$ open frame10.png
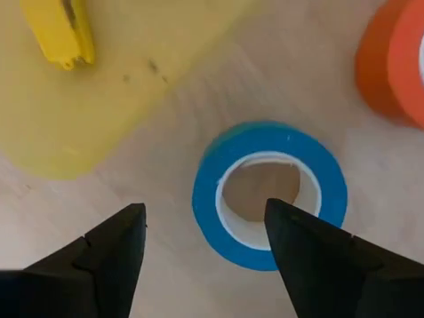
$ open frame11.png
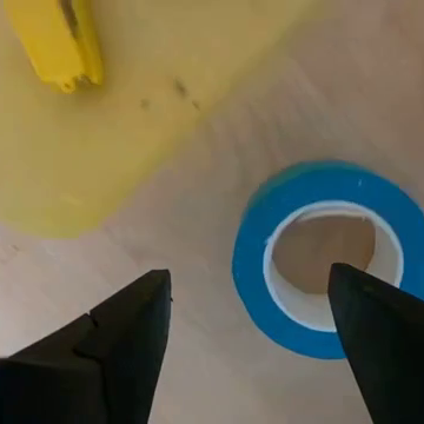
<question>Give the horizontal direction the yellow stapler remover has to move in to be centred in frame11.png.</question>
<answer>right</answer>
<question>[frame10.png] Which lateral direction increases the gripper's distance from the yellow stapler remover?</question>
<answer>right</answer>
